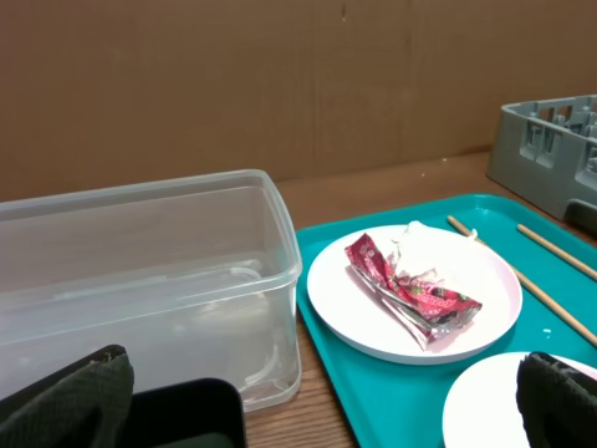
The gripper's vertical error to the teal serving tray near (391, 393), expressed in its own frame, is 0.161 meters down.
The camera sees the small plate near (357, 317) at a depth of 0.345 meters.
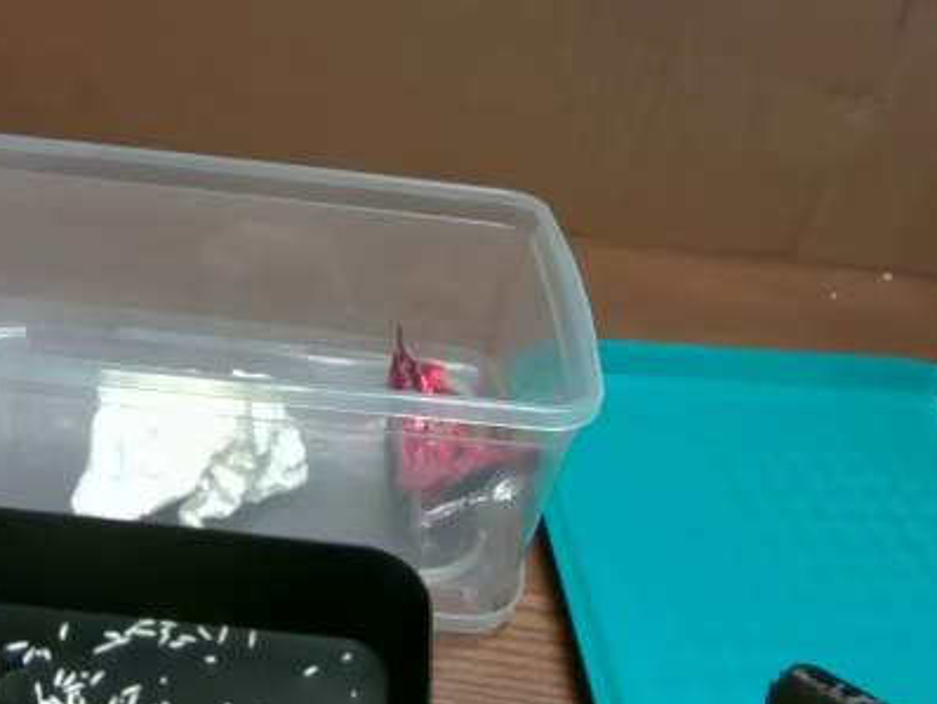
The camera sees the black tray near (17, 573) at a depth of 0.269 meters.
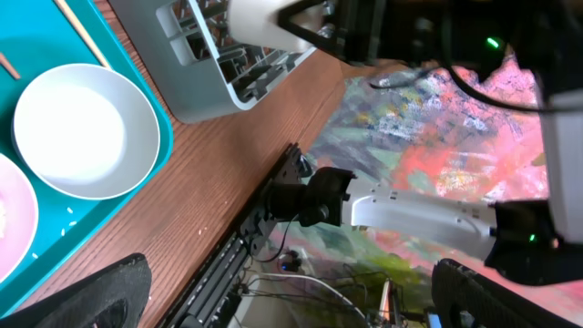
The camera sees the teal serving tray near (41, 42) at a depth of 0.265 meters.
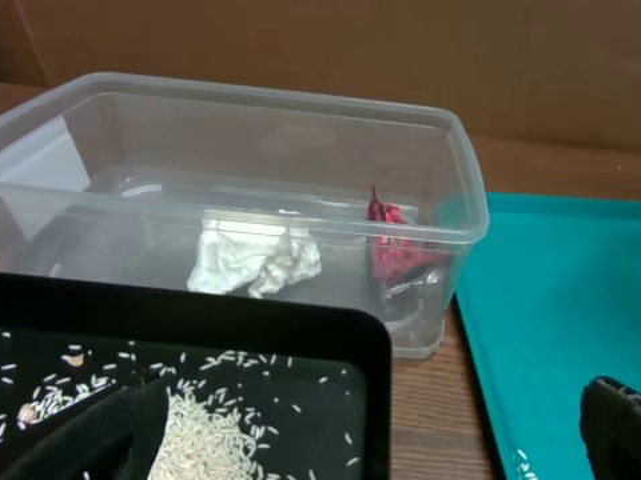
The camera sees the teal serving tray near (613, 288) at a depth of 0.370 meters.
